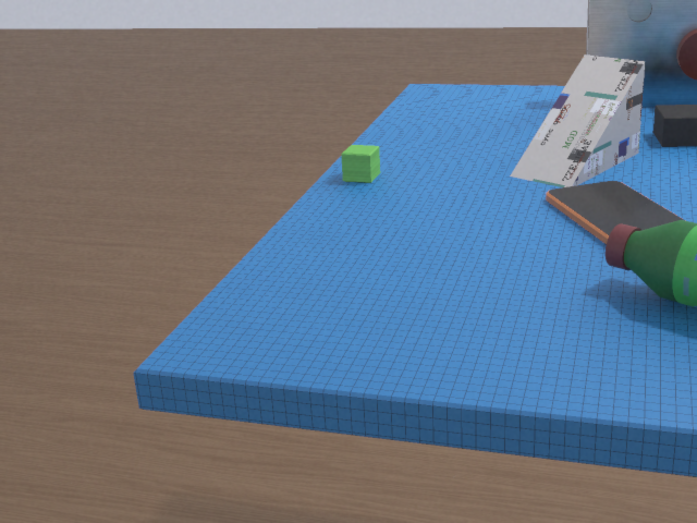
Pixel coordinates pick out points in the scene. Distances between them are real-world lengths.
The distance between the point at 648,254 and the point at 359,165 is 33 cm.
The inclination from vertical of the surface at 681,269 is 14 degrees.
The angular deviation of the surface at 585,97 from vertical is 55 degrees.
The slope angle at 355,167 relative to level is 90 degrees.
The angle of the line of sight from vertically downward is 66 degrees.
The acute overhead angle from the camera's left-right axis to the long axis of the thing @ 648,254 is 43 degrees.
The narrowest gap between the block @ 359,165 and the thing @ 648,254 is 28 cm.
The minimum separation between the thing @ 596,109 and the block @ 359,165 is 12 cm.
